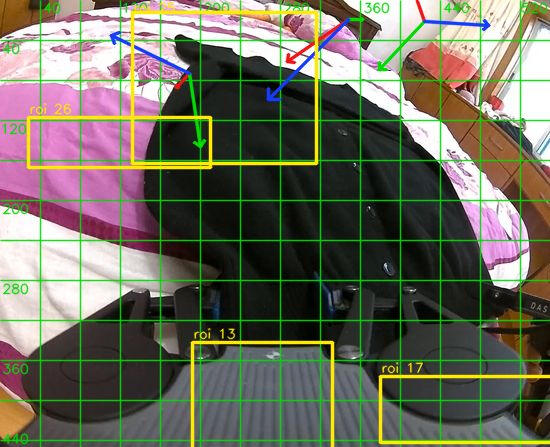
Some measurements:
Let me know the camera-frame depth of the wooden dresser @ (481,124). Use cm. 134.0 centimetres
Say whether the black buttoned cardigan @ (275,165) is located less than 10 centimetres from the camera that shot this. No
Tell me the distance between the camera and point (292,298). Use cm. 13.9 centimetres
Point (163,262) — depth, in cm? 12.6 centimetres
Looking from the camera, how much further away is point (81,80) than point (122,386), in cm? 13.6 centimetres
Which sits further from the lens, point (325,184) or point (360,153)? Point (360,153)
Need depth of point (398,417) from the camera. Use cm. 3.5 centimetres
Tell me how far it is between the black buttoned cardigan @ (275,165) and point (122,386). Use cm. 17.7 centimetres
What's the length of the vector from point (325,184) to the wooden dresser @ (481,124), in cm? 196.9 centimetres
